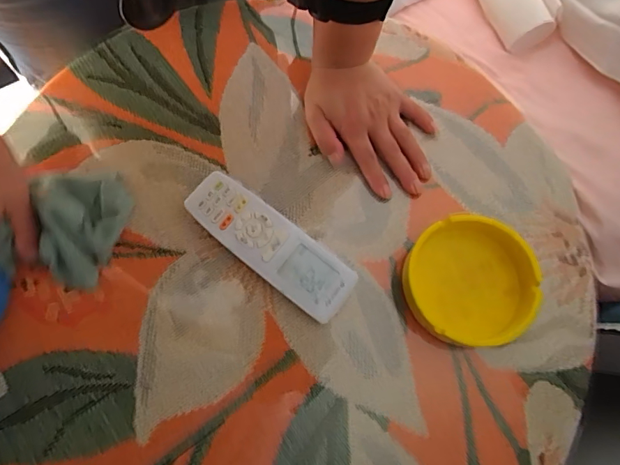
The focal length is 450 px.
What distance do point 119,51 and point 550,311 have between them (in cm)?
48.6

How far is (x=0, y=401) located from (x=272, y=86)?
1.200 ft

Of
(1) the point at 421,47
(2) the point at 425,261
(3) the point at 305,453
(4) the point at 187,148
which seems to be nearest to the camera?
(3) the point at 305,453

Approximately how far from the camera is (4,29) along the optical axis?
1.487ft

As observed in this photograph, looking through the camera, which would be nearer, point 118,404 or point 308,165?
point 118,404

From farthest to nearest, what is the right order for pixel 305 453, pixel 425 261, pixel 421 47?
pixel 421 47 → pixel 425 261 → pixel 305 453

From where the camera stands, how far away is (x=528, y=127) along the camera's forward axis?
447 millimetres

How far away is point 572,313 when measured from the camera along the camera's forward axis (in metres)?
0.39

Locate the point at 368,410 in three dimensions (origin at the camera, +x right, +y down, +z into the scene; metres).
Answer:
(0.046, 0.141, 0.362)

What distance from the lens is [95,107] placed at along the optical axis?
44.1 centimetres

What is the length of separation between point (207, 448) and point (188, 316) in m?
0.10

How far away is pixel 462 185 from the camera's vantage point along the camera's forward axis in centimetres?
42.4

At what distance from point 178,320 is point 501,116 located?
364 mm

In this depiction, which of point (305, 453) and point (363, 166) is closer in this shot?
point (305, 453)

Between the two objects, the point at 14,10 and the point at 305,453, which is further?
the point at 14,10

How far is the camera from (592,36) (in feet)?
1.60

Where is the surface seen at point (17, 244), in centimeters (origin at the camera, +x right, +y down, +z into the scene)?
(-24.8, 1.0, 37.1)

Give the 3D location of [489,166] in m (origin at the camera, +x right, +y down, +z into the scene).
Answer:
(0.172, -0.064, 0.432)

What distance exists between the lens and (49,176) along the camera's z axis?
1.290 ft

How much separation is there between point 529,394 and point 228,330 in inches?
9.85

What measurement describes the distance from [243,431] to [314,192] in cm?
21.1

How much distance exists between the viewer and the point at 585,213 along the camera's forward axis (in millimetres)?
433

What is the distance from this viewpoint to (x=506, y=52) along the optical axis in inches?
20.50
